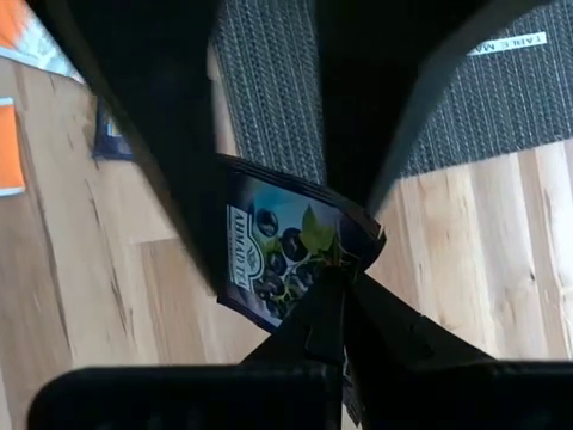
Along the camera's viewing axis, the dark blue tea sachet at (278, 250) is 0.12 m out.
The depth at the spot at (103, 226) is 0.27 m.
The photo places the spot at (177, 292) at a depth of 0.27 m.
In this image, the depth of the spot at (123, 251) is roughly 0.27 m.
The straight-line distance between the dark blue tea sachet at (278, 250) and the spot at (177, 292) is 0.18 m.
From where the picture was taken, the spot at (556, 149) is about 0.30 m away.
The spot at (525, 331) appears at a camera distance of 0.30 m.
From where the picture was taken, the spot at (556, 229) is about 0.30 m away.
